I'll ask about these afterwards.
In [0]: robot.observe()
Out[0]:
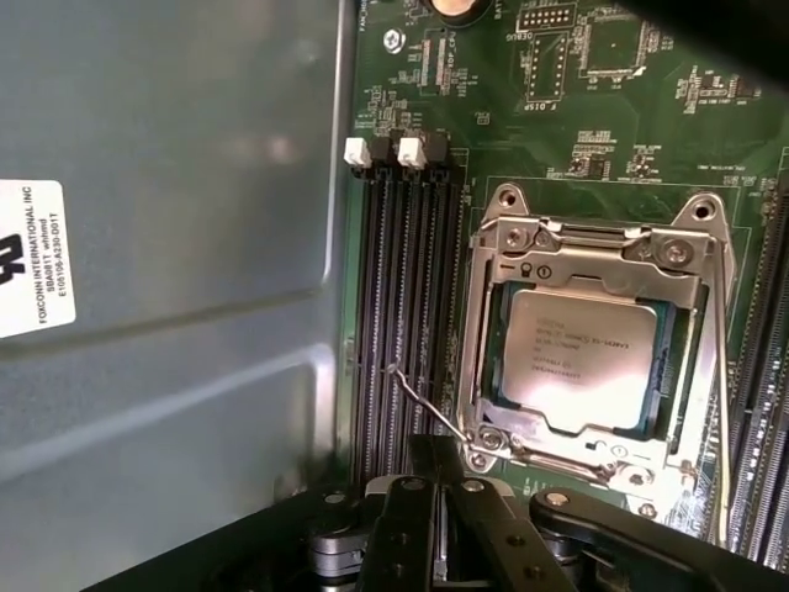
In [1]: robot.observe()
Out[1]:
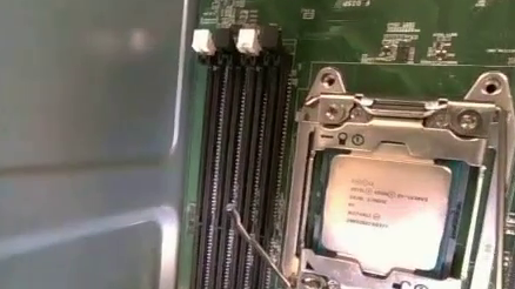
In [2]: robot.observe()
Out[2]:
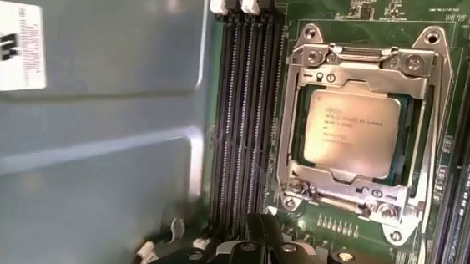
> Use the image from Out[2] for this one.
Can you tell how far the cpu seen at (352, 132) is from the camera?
Looks like 15.8 centimeters.
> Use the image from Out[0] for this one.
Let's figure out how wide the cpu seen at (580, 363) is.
Maybe 4.3 centimeters.
